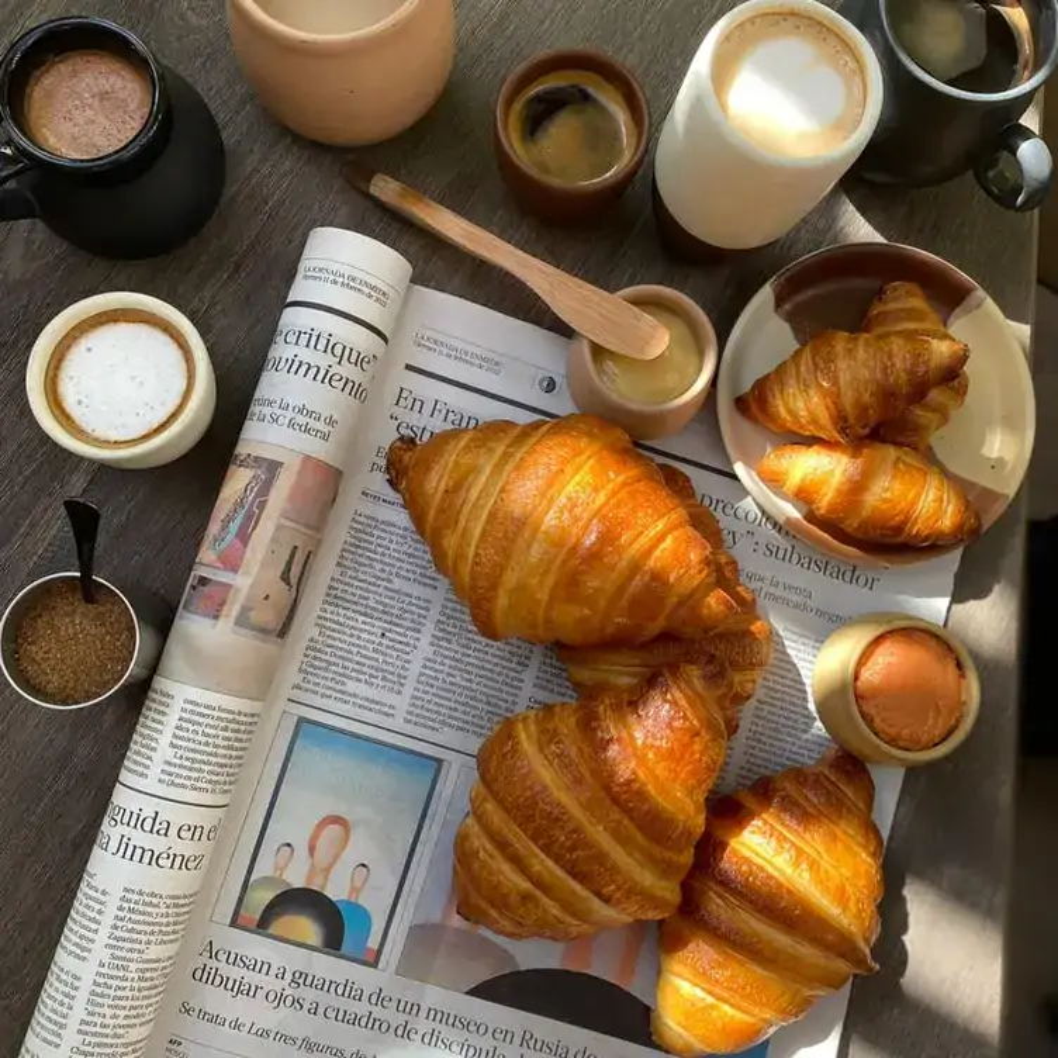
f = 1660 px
- Distance (the croissant located at [559, 533], pixel [287, 536]): 12.1cm.
- distance camera to the croissant located at [559, 533]: 66.0cm.
- the white ceramic cup located at [155, 441] depth value: 66.5cm.
- camera depth of the white ceramic plate located at [843, 307]: 74.5cm.
- pixel [287, 536] z distance from camera: 70.1cm.
- depth at pixel [426, 625]: 72.7cm.
- sensor-to-pixel [127, 753] distance: 69.3cm.
- pixel [425, 272] range from camera: 74.0cm.
